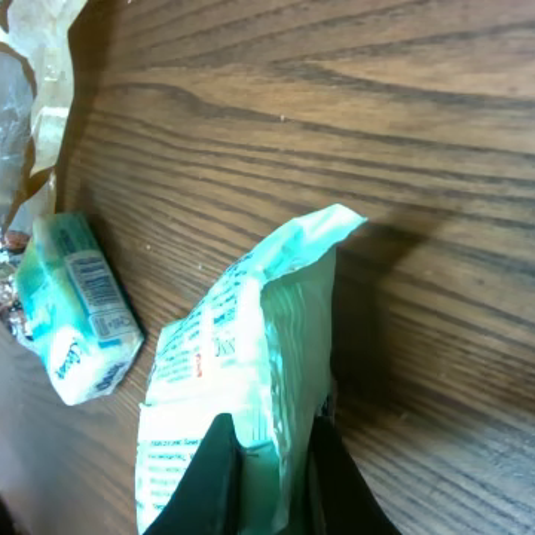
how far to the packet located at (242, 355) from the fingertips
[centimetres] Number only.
2.2
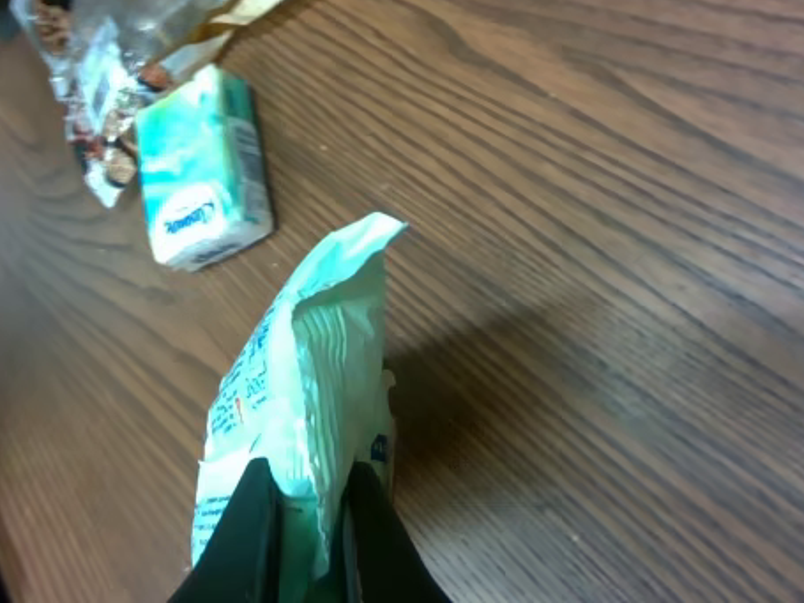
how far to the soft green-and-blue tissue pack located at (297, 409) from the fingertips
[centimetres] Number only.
1.8
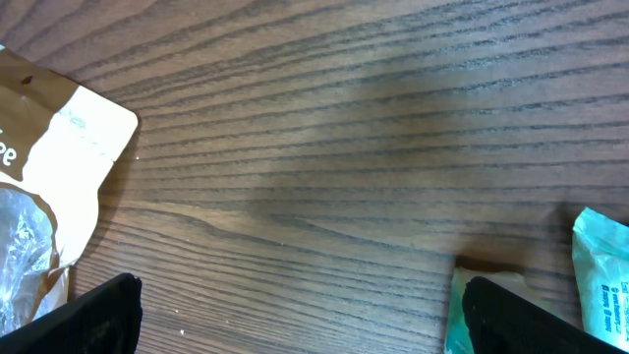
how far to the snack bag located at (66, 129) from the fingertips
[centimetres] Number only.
16.4
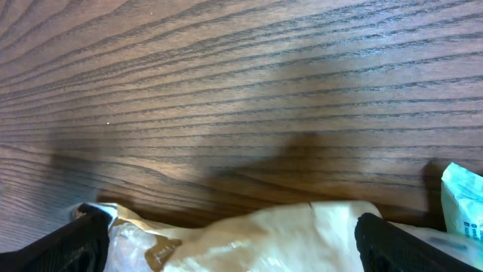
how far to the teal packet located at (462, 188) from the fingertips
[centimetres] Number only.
9.4
